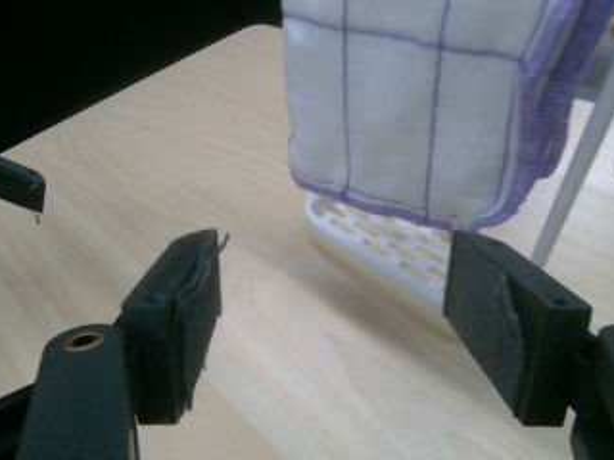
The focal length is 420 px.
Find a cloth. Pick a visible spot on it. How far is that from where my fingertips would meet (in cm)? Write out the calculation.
Where the fingertips would meet: pixel (327, 262), depth ≈ 11.2 cm
Cloth: pixel (425, 106), depth ≈ 17.6 cm
Ahead = object depth − fingertip depth = 17.6 − 11.2 = 6.4 cm
Right of the fingertips ≈ 4.7 cm
Down from the fingertips ≈ -6.1 cm
Distance = √(ahead² + right² + down²) = √(6.4² + 4.7² + (-6.1)²) = 10.0 cm
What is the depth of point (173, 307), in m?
0.070
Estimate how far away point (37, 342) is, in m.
0.287
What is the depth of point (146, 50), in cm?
103.7
